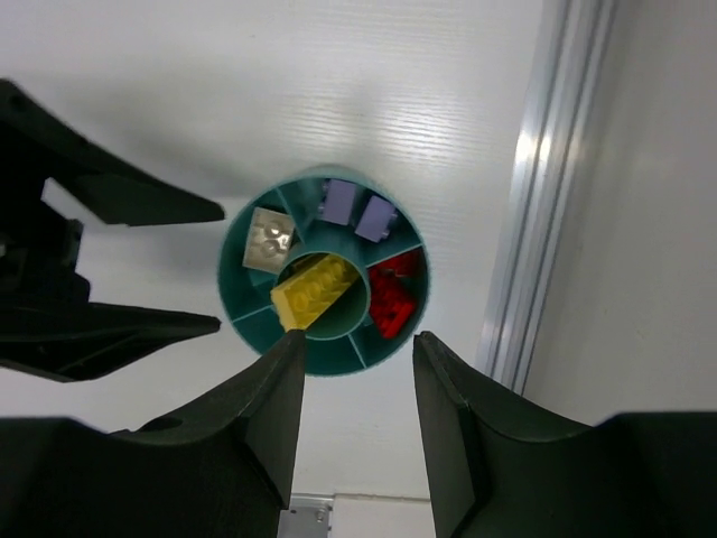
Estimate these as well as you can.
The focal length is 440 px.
- Looking at this photo, is point [295, 128] or point [360, 262] farther from where the picture was taken? Answer in JSON.
- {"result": "point [295, 128]"}
- Determine whether point [346, 110] is positioned at a distance of less than 700 millimeters from the camera. Answer in JSON.
- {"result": true}
- Which is the more faraway one, point [560, 80] or point [458, 385]? Answer in JSON.
- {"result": "point [560, 80]"}
- Report the depth value at point [30, 19]. (in millimetres) Answer in JSON.
- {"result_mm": 334}
- distance point [295, 128] and point [560, 80]
(in millimetres) Answer in JSON.
- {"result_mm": 228}
- Point [269, 406] is less than 70 millimeters from camera, true? Answer in JSON.
- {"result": false}
- Compute the norm of the vector from point [360, 262] to point [346, 110]. (in millimetres) Answer in JSON.
- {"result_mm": 144}
